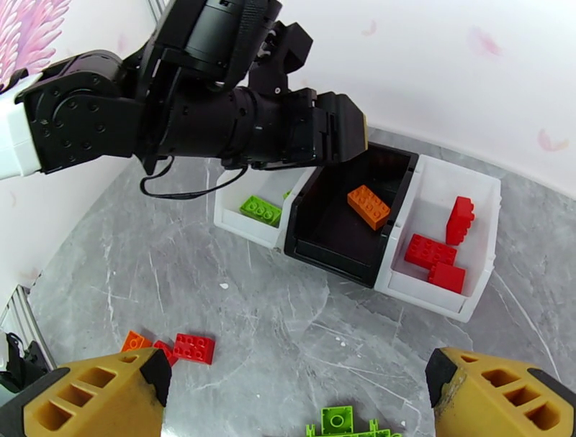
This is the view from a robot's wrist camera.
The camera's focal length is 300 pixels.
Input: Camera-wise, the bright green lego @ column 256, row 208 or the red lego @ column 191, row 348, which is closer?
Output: The red lego is in front.
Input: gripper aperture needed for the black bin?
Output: I'd put it at 4.6 inches.
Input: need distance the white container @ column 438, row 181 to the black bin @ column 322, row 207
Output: Around 6.6 inches.
